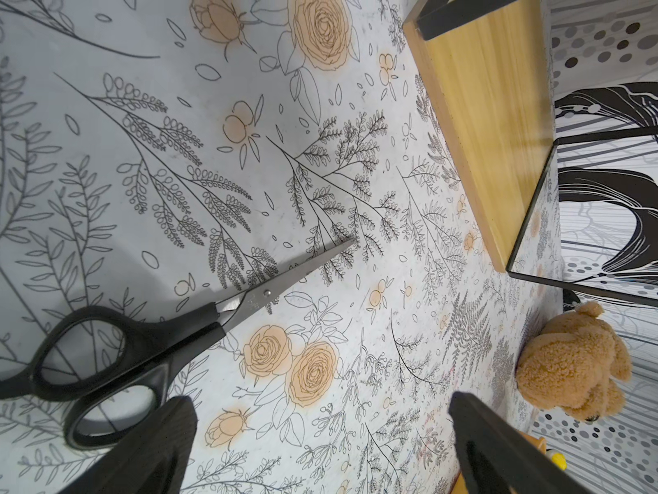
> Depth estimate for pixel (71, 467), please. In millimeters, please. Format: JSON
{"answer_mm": 97}
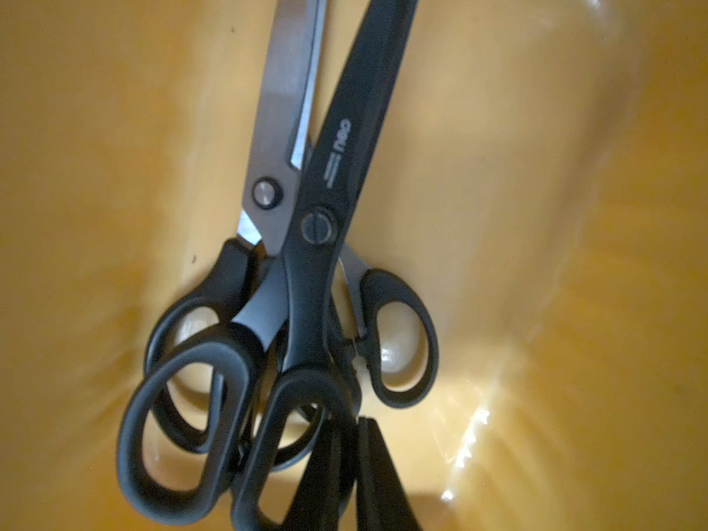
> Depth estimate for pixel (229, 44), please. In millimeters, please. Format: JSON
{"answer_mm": 90}
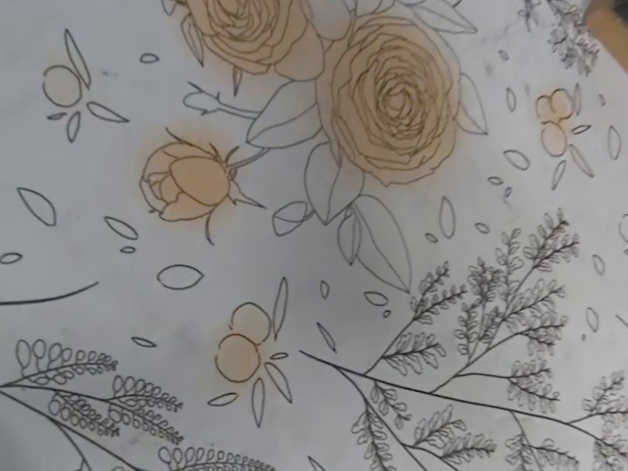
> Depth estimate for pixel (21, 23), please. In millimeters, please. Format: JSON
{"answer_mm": 121}
